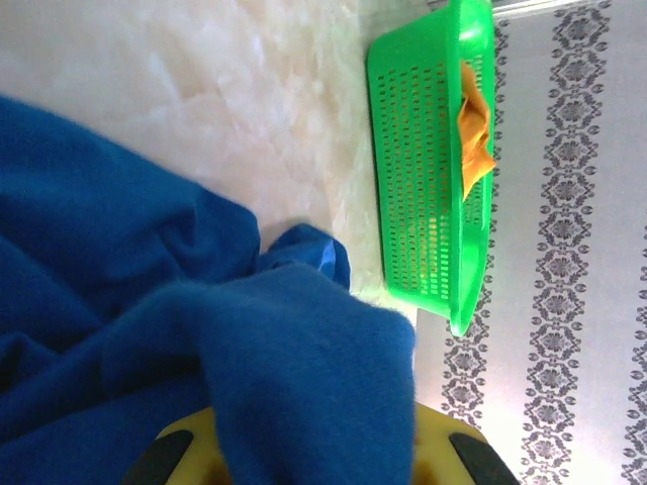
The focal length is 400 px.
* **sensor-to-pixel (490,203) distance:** 61.4 cm.
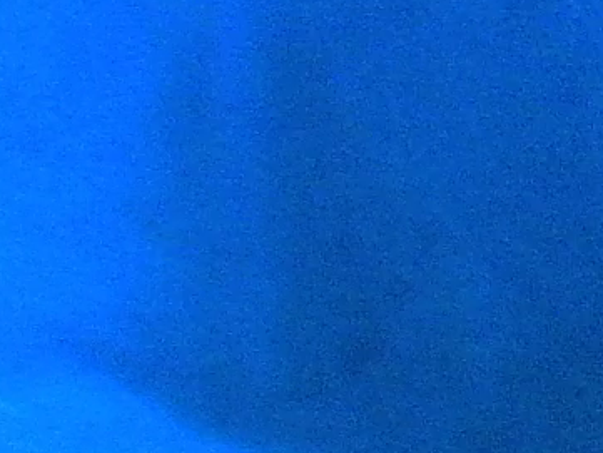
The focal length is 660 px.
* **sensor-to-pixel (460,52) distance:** 7.2 cm.
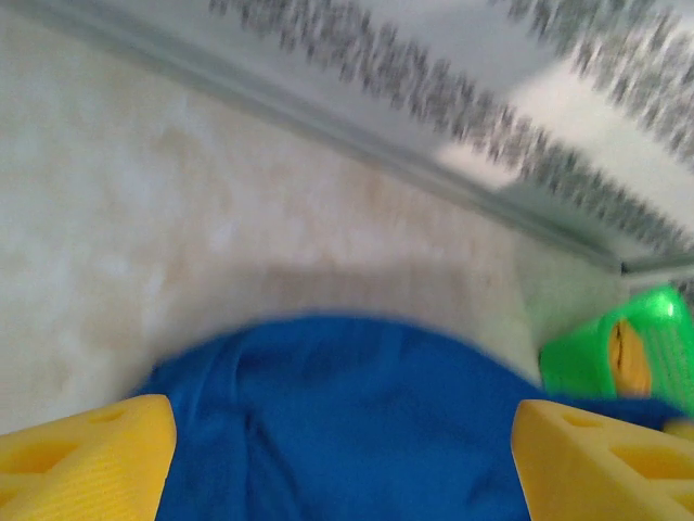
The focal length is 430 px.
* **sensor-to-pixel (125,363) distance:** 28.1 cm.
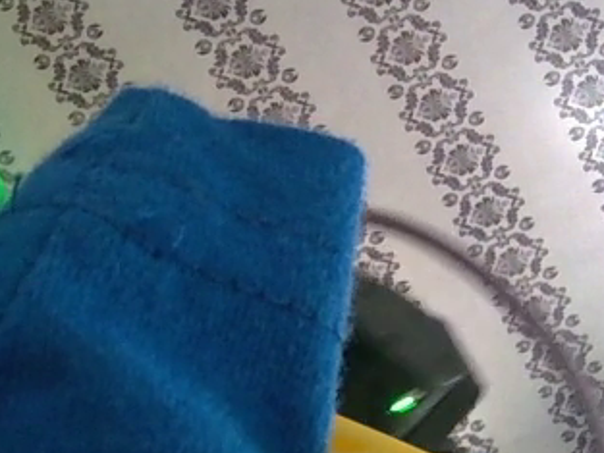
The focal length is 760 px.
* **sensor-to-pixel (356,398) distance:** 28.2 cm.
